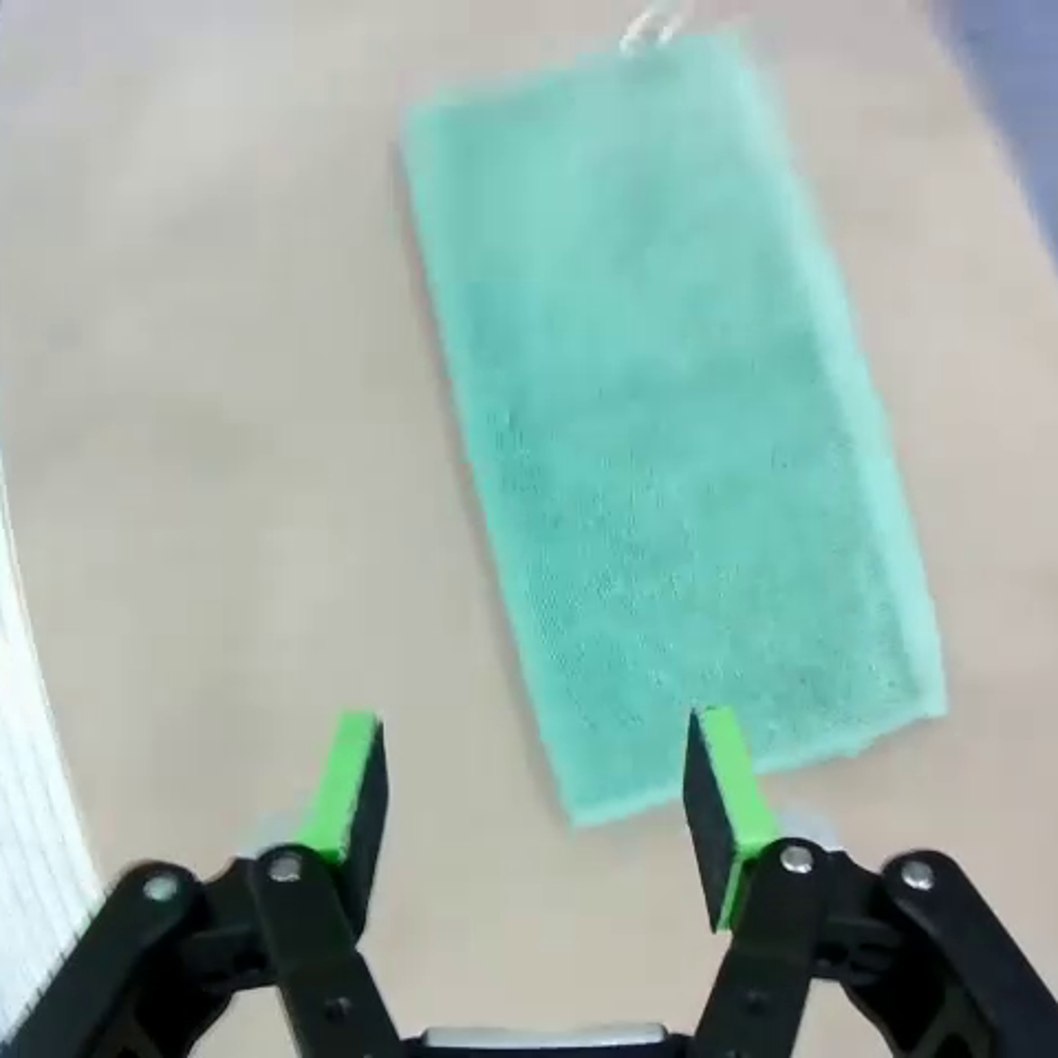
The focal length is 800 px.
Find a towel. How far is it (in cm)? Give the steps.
Location: (671, 397)
Endpoints: (472, 470), (867, 369)
Apparent size = √((867 - 472)² + (470 - 369)²) = 408 px
Actual size ≈ 19.0 cm
Distance from the camera = focal length × actual size / apparent size = 800 × 19.0 / 408 = 37.3 cm
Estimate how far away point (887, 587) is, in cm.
33.3
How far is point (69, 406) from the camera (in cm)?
41.6
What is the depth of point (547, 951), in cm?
35.6
